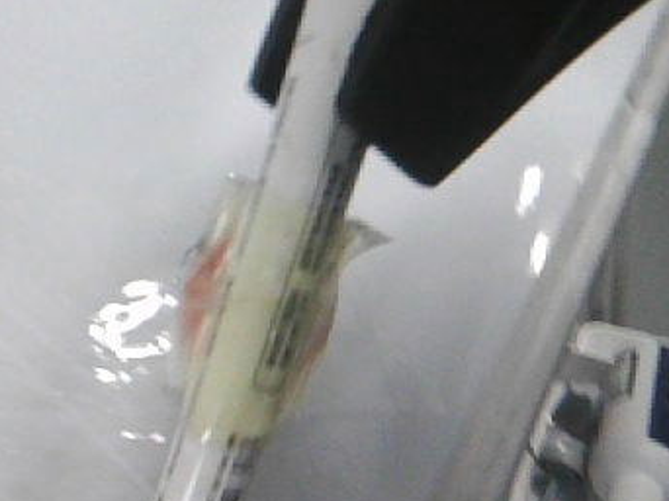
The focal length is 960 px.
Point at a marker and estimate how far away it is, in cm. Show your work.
Location: (286, 249)
Endpoints: (220, 298), (313, 327)
Apparent size = sqrt((313 - 220)^2 + (327 - 298)^2) = 97 px
Actual size: about 1.7 cm
Depth = focal length * actual size / apparent size = 960 * 1.7 / 97 = 16.8 cm
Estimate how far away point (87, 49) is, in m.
0.28
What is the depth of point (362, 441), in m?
0.28
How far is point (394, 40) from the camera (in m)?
0.14
